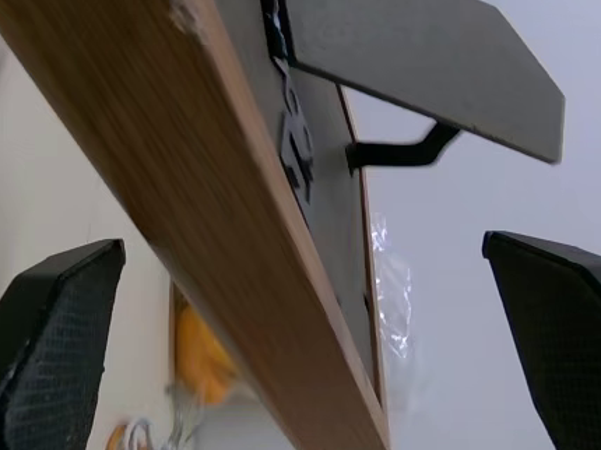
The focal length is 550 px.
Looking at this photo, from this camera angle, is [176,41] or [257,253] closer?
[176,41]

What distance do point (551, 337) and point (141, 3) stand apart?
2.97 inches

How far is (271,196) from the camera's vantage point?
3.28 inches

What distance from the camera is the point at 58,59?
6.7cm

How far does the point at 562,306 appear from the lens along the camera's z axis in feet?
0.276

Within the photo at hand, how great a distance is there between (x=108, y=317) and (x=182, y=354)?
0.422 meters

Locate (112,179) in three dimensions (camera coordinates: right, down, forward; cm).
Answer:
(-2.9, -0.7, 8.1)

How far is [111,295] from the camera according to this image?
3.45 inches

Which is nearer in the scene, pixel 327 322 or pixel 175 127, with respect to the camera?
pixel 175 127

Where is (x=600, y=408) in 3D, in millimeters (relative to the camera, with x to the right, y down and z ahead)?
(39, 24, 76)

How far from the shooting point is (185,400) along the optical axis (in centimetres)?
48.8

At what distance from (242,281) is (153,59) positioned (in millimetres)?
43

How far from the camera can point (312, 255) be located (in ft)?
0.337

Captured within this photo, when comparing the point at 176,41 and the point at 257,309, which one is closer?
the point at 176,41

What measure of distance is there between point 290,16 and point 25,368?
0.097m

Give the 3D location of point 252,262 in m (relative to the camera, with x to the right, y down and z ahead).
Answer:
(-0.008, 0.006, 0.093)

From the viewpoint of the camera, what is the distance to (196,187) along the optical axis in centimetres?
8.1

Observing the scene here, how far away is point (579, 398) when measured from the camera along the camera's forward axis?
80 millimetres

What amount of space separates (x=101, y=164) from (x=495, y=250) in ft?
0.234

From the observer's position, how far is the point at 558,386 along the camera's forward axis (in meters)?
0.086

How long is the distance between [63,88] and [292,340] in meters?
0.062
